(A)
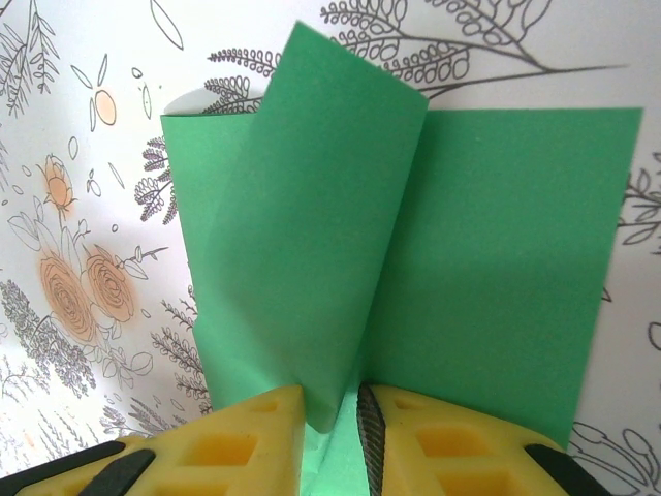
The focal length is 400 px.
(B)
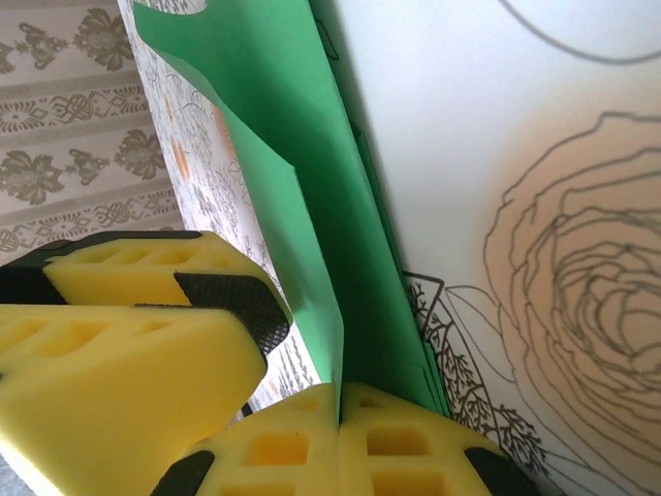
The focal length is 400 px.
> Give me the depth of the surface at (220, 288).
Roughly 86 millimetres.
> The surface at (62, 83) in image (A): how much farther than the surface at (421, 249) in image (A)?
Roughly 44 millimetres.
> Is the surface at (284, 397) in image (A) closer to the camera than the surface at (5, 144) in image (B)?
Yes.
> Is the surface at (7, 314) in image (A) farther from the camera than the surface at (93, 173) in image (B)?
No.
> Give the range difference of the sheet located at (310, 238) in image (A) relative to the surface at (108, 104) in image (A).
Roughly -29 millimetres.
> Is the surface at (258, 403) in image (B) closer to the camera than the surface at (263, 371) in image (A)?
No.
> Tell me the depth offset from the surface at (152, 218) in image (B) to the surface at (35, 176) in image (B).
Roughly -79 millimetres.
